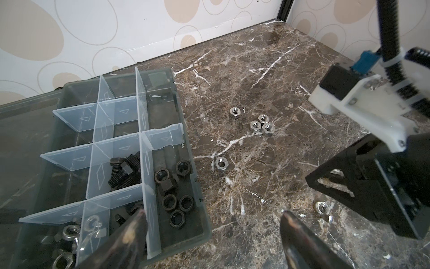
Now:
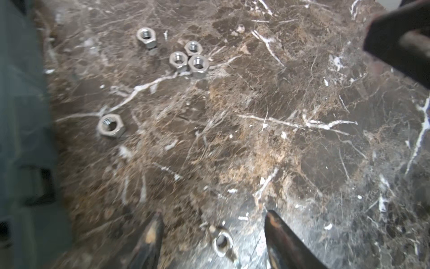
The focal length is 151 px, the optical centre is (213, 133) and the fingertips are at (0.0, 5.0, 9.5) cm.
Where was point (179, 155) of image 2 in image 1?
[261, 186]
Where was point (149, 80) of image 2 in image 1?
[237, 137]
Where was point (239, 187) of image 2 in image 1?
[307, 213]
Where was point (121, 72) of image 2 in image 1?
[221, 132]
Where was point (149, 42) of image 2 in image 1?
[237, 115]
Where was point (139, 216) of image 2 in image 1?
[241, 224]
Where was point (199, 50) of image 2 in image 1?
[267, 119]
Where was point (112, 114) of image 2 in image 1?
[220, 157]
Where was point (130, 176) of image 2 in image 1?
[233, 196]
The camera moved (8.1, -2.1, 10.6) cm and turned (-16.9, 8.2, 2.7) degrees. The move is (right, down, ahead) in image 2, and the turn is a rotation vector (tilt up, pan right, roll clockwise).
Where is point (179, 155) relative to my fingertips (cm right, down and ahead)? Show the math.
Same point in image 1: (261, 186)
Lens distortion: small
With the camera's turn undone = (261, 186) rotated by (16.9, -8.2, -2.7) degrees = (237, 137)
Parallax in x = 237 - 179 = 58 px
Pixels from centre = 237 - 213 = 24 px
Depth = (focal length * move right - pixels from centre * move ahead) / parallax = (151 * 8.1 - 24 * 10.6) / 58 = (1223.1 - 254.4) / 58 = 968.7 / 58 = 16.7 cm
Right of the camera = (x - centre x) * depth / focal length = (179 - 213) * 16.7 / 151 = -3.8 cm
Down from the camera = (y - centre y) * depth / focal length = (155 - 133) * 16.7 / 151 = 2.4 cm
Offset = (right, down, depth) - fingertips = (-3.8, 2.4, 16.7) - (0.0, 5.0, 9.5) = (-3.8, -2.6, 7.2) cm
Would the fingertips close on that exact spot? no
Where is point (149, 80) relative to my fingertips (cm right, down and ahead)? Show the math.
Same point in image 1: (237, 137)
Lens distortion: small
With the camera's turn undone = (237, 137) rotated by (16.9, -8.2, -2.7) degrees = (215, 91)
Parallax in x = 215 - 149 = 66 px
Pixels from centre = 215 - 213 = 2 px
Depth = (focal length * move right - pixels from centre * move ahead) / parallax = (151 * 8.1 - 2 * 10.6) / 66 = (1223.1 - 21.2) / 66 = 1201.9 / 66 = 18.2 cm
Right of the camera: about -7.7 cm
Down from the camera: about -6.0 cm
Offset = (right, down, depth) - fingertips = (-7.7, -6.0, 18.2) - (0.0, 5.0, 9.5) = (-7.7, -11.0, 8.7) cm
Would the fingertips close on that exact spot? no
